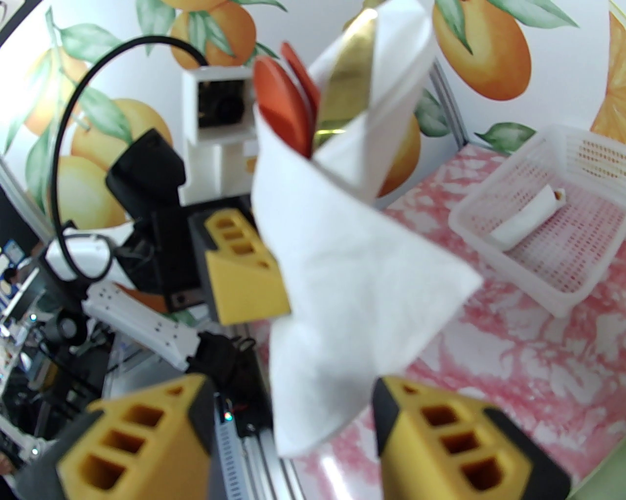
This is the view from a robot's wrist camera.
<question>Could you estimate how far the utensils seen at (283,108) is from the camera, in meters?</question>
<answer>0.102 m</answer>
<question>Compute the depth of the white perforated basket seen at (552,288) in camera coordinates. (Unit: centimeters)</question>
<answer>26.4 cm</answer>
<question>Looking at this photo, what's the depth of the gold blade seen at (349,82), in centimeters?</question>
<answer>8.7 cm</answer>
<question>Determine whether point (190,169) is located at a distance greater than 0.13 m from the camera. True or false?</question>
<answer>true</answer>
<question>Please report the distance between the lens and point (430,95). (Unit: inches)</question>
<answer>29.1 in</answer>
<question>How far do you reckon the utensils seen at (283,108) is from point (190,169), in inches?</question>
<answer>4.3 in</answer>
